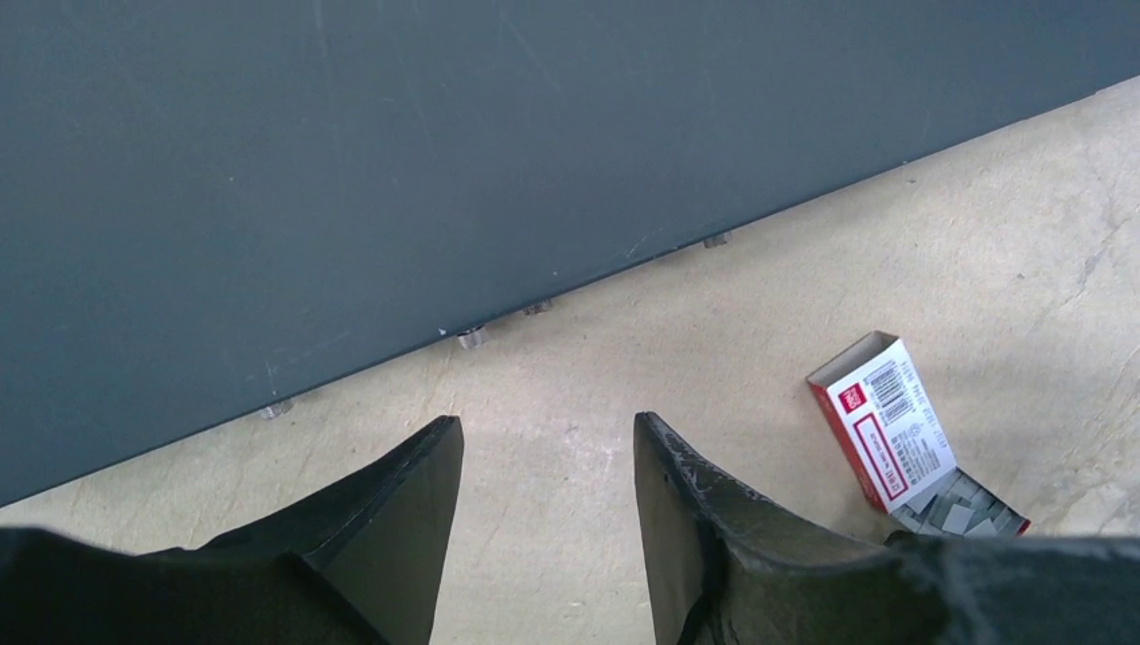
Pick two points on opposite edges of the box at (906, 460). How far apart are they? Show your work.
Physical span: about 4.1 cm
Edges: (864, 490), (944, 434)
Span in pixels = sqrt((944 - 864)^2 + (490 - 434)^2) = 98 px
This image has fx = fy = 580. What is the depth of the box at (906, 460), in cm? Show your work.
Distance from the camera = focal length * physical span / span in pixels = 580 * 4.1 / 98 = 24.3 cm
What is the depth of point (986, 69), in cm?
18.5
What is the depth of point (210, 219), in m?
0.15
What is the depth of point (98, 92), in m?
0.15
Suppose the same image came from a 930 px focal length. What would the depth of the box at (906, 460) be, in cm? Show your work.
Distance from the camera = focal length * physical span / span in pixels = 930 * 4.1 / 98 = 38.9 cm
